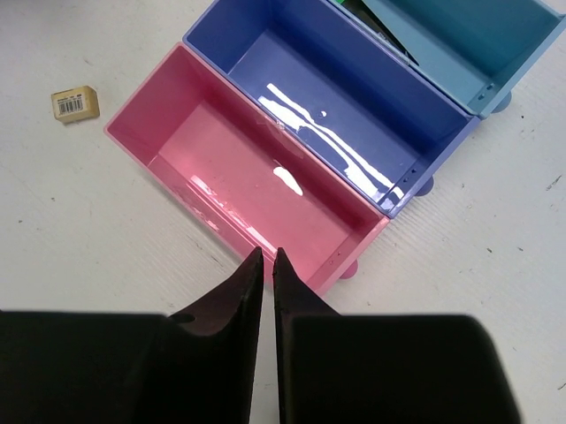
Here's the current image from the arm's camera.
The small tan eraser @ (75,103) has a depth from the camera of 279mm.
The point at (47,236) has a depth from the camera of 290mm.
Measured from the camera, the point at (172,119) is 262mm away.
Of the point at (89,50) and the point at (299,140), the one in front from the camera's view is the point at (299,140).
